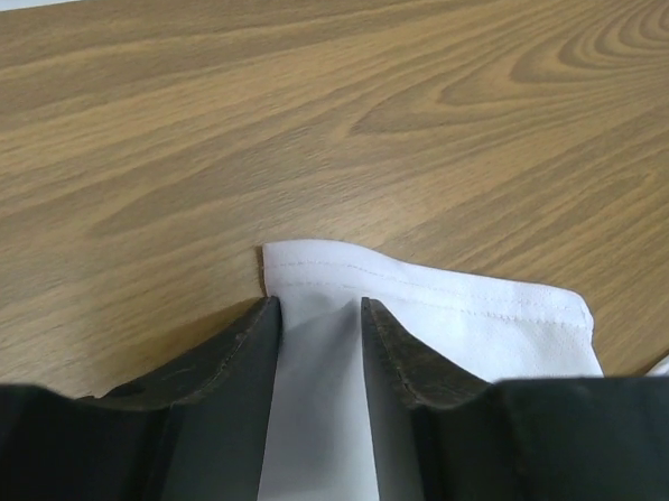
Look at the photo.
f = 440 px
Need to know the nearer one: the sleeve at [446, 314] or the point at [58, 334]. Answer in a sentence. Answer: It looks like the point at [58, 334] is nearer.
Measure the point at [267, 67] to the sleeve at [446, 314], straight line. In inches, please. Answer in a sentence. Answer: I get 4.6 inches.
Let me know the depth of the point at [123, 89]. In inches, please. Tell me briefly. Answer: 5.6 inches.
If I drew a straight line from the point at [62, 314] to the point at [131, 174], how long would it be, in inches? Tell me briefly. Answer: Roughly 1.9 inches.
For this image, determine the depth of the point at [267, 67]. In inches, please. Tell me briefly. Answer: 6.3 inches from the camera.
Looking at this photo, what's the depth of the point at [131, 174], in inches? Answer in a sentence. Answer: Its depth is about 5.5 inches.
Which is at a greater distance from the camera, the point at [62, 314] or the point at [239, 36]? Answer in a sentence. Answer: It would be the point at [239, 36].
